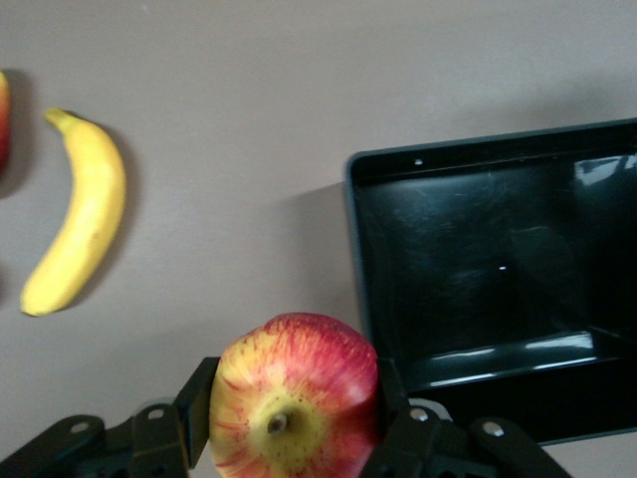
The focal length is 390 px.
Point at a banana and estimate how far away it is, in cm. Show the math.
Position in the image: (81, 244)
Opposite edges: (65, 306), (89, 123)
Size in the image = sqrt((89 - 65)^2 + (306 - 123)^2) = 185 px
Actual size ≈ 16.9 cm
Depth = focal length * actual size / size in the image = 390 * 16.9 / 185 = 35.6 cm
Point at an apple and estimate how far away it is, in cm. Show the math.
Position in the image: (295, 392)
Opposite edges: (211, 395), (378, 395)
Size in the image = 378 - 211 = 167 px
Actual size ≈ 5.9 cm
Depth = focal length * actual size / size in the image = 390 * 5.9 / 167 = 13.8 cm
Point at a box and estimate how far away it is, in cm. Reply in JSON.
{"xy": [494, 243], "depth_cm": 38.7}
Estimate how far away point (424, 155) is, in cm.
30.2
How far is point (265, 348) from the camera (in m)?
0.135
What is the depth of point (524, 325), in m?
0.394
